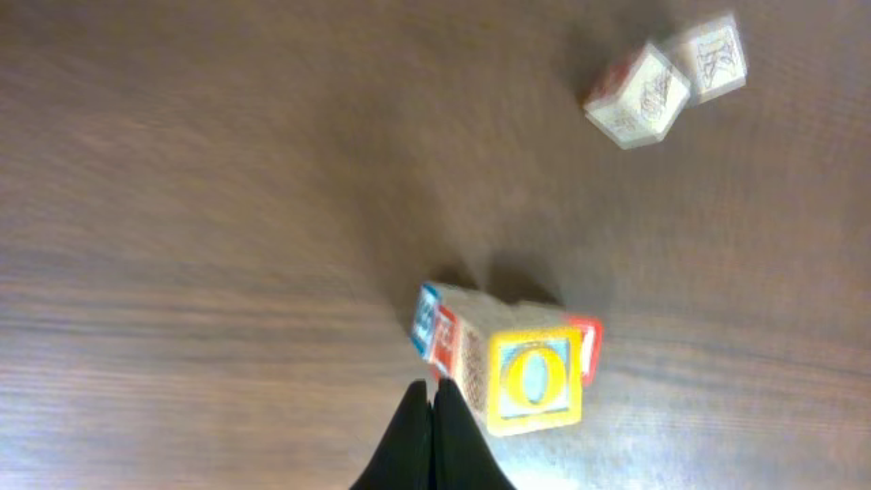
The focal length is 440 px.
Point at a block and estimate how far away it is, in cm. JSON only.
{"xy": [640, 95], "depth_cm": 20.2}
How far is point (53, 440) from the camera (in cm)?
18.0
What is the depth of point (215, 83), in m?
0.186
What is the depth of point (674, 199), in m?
0.247
